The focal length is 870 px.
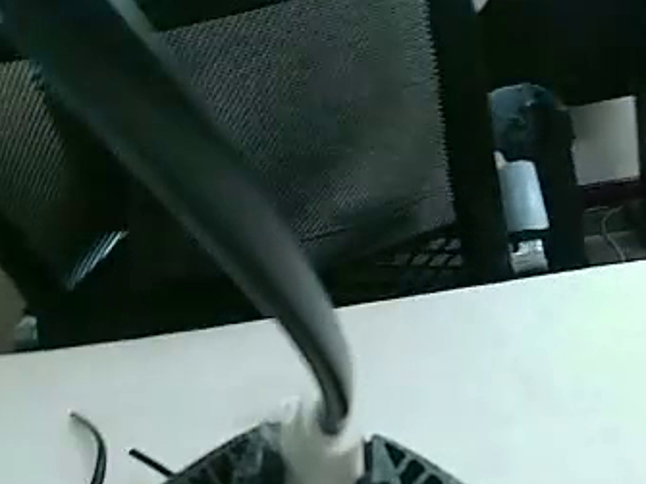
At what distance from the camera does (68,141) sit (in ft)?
2.151

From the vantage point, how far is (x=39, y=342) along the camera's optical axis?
732 millimetres

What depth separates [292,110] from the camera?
2.000 ft

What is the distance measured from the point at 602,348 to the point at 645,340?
18mm

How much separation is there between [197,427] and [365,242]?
29.4 cm

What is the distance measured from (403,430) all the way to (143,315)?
16.20 inches

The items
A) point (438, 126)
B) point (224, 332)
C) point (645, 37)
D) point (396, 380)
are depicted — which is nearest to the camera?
point (396, 380)

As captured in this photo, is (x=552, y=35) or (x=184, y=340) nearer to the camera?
(x=184, y=340)

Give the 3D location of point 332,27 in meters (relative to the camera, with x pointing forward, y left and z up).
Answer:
(0.568, -0.006, 0.135)

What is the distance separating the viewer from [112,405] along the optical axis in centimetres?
43.9

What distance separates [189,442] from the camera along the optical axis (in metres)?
0.396

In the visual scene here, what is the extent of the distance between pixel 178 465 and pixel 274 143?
299mm

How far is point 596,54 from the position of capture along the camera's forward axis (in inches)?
54.02

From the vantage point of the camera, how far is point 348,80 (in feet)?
1.938

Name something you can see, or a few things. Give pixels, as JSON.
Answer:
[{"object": "black cord", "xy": [105, 95]}]

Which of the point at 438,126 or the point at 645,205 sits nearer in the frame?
the point at 438,126

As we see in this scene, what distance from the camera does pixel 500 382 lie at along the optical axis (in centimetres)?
38.2

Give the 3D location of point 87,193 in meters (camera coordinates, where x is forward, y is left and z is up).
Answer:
(0.700, 0.186, 0.038)
